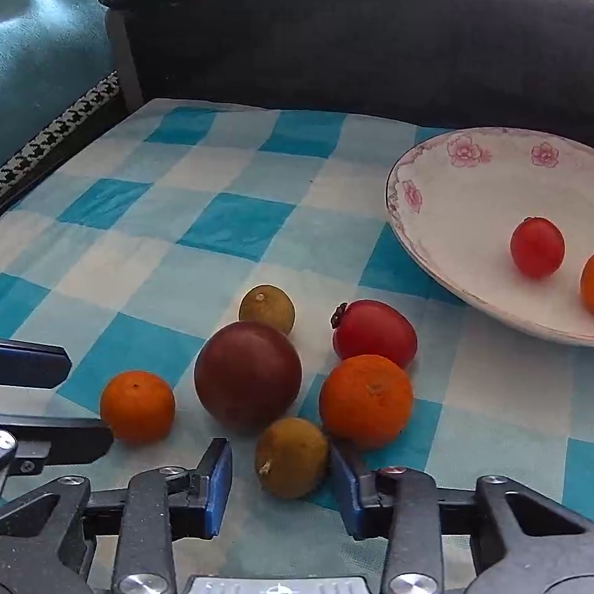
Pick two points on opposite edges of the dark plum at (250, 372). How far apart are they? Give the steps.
Real size ≈ 4.0 cm
Edge pixels: (210, 413), (286, 336)
Size in pixels = sqrt((286 - 210)^2 + (413 - 336)^2) = 108 px
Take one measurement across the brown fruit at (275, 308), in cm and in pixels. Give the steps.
Real size ≈ 2.4 cm
Edge pixels: (242, 298), (295, 315)
Size in pixels = sqrt((295 - 242)^2 + (315 - 298)^2) = 56 px
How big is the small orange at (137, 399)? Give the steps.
Real size ≈ 3.0 cm
Edge pixels: (137, 370), (137, 446)
Size in pixels = 446 - 370 = 76 px
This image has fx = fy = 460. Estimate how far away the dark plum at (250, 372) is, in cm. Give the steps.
Distance = focal length * real size / size in pixels = 460 * 4.0 / 108 = 17.0 cm
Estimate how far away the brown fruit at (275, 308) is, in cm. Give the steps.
Distance = focal length * real size / size in pixels = 460 * 2.4 / 56 = 19.7 cm
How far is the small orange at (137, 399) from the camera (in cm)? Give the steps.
Distance = focal length * real size / size in pixels = 460 * 3.0 / 76 = 18.2 cm
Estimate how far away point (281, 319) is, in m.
0.193
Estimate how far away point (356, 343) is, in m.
0.173
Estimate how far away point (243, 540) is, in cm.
14.9
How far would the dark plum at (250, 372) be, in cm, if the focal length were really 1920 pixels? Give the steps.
Distance = focal length * real size / size in pixels = 1920 * 4.0 / 108 = 71.1 cm
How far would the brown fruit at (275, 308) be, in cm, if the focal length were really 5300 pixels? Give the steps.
Distance = focal length * real size / size in pixels = 5300 * 2.4 / 56 = 227.1 cm
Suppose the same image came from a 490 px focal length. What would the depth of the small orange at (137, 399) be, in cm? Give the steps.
Distance = focal length * real size / size in pixels = 490 * 3.0 / 76 = 19.3 cm
